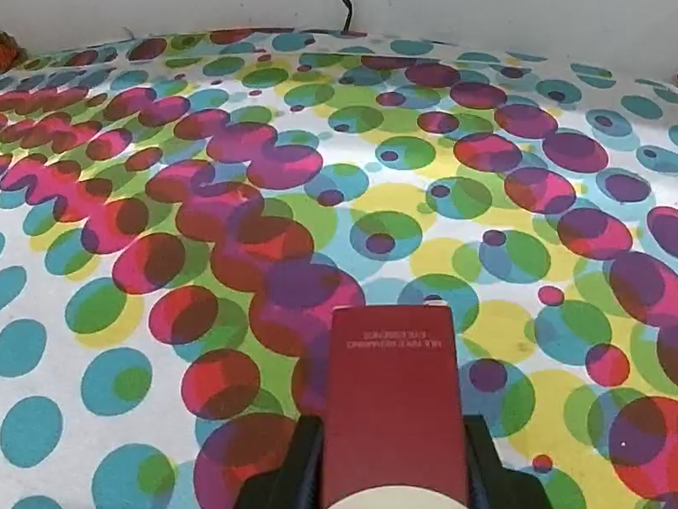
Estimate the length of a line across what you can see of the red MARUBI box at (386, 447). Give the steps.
Actual size: about 2.8 cm
Edges: (323, 447), (465, 447)
Size in pixels = 465 - 323 = 142 px
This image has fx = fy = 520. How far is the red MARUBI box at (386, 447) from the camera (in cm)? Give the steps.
Distance = focal length * actual size / size in pixels = 520 * 2.8 / 142 = 10.3 cm
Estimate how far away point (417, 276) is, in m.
0.166
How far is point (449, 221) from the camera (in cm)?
18.2
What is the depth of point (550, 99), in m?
0.240
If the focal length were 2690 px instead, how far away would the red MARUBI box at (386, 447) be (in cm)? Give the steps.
Distance = focal length * actual size / size in pixels = 2690 * 2.8 / 142 = 53.0 cm
